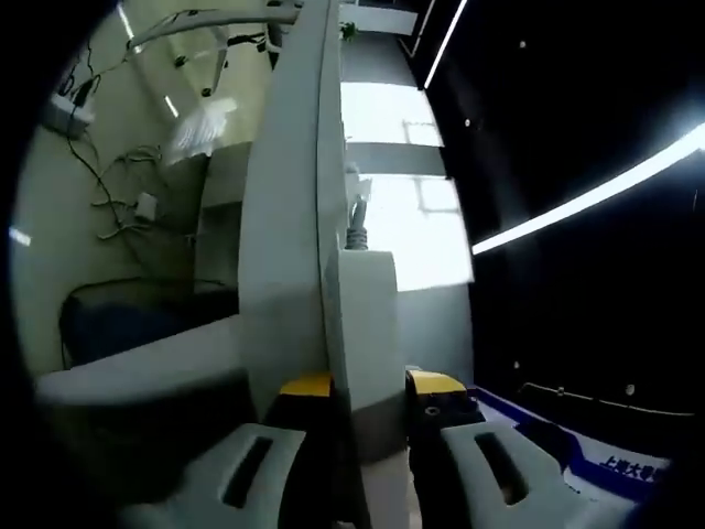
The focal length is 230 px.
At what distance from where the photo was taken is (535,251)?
209.3cm

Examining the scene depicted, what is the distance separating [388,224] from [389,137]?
1533 millimetres

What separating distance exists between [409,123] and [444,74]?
1240 millimetres

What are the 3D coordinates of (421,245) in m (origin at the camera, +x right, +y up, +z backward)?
(0.668, 0.248, -2.907)

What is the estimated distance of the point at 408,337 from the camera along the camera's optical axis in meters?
2.70

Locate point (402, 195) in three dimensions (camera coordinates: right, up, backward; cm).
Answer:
(45.2, 93.0, -300.9)

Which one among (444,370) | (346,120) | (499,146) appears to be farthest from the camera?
(346,120)

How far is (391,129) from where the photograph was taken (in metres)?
3.28

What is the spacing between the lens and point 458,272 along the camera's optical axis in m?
2.91

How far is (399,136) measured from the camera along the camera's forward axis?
3.28 m

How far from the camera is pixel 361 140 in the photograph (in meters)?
3.15

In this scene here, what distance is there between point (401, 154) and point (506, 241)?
196.1 centimetres

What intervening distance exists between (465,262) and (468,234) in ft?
1.44

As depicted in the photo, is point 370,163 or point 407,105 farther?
point 407,105

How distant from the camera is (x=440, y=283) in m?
2.86

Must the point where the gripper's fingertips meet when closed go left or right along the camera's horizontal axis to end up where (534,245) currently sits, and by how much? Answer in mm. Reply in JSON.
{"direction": "right", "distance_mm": 1845}

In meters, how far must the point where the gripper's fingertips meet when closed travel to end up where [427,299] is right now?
2.81

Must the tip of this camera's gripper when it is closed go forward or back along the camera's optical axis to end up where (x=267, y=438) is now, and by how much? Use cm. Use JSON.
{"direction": "back", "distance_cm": 7.0}

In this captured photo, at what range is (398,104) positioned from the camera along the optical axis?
3.45 m

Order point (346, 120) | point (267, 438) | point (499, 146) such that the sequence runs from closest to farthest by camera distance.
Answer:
point (267, 438) → point (499, 146) → point (346, 120)

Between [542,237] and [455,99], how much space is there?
8.339 ft

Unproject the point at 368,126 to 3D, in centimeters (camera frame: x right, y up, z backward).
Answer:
(-1.1, 220.7, -322.7)

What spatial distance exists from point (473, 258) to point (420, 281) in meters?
0.87

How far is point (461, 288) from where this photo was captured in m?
2.89

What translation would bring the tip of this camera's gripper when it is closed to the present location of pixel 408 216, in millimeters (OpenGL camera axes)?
(512, 678, -2832)

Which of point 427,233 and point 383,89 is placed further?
point 383,89

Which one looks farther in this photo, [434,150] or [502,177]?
[434,150]
